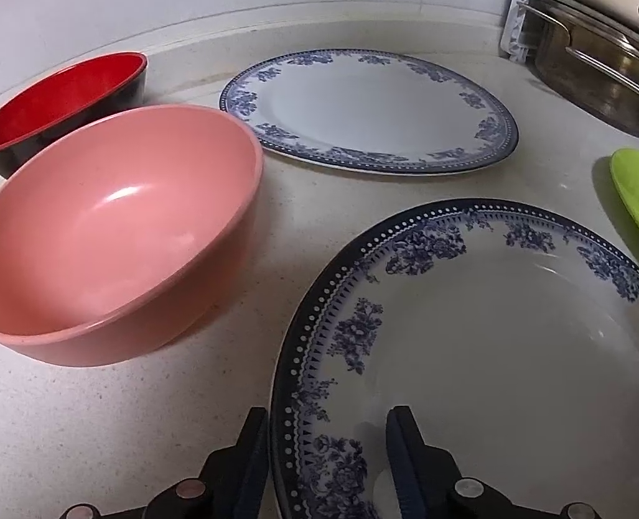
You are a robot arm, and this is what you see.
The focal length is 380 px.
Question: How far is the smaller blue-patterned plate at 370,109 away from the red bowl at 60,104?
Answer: 0.226 m

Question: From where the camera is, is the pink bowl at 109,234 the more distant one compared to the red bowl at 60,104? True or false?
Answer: false

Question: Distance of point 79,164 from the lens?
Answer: 0.154 m

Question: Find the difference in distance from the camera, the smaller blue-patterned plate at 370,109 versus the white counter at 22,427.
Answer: 0.159 m

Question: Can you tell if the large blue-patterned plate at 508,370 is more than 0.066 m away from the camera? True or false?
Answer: true

